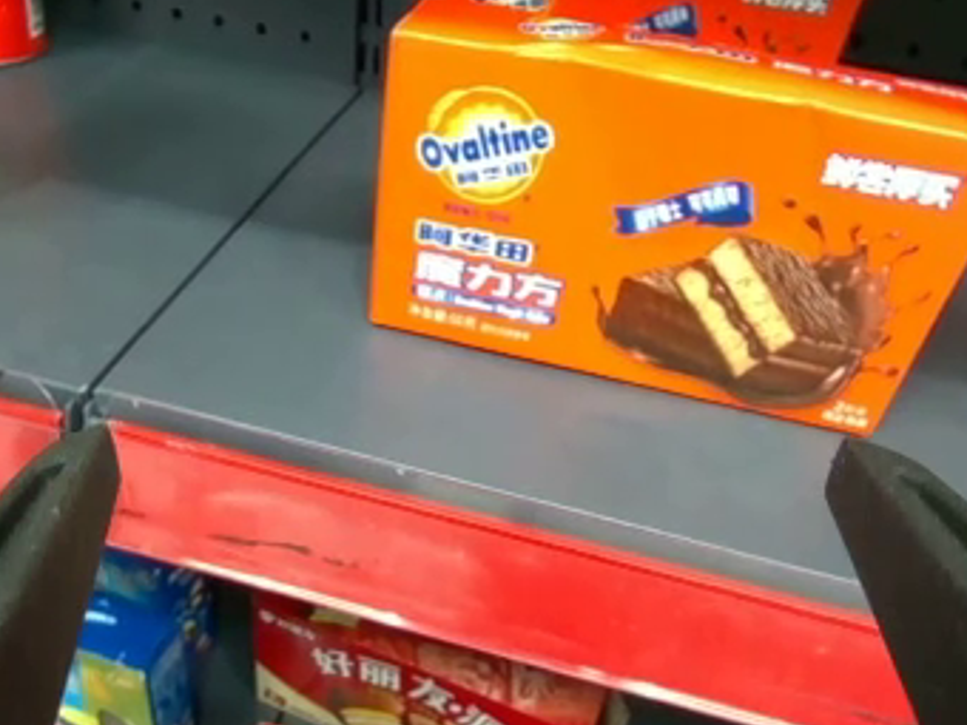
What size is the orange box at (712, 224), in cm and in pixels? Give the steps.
True size: about 17.7 cm
Endpoints: (382, 163), (961, 270)
Size in pixels = sqrt((961 - 382)^2 + (270 - 163)^2) = 589 px
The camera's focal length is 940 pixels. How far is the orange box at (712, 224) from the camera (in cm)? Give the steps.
Distance = focal length * true size / size in pixels = 940 * 17.7 / 589 = 28.2 cm
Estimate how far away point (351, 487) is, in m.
0.285
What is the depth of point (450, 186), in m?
0.294
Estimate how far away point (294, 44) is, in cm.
50.2
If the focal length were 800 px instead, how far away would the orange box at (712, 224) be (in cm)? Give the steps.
Distance = focal length * true size / size in pixels = 800 * 17.7 / 589 = 24.0 cm
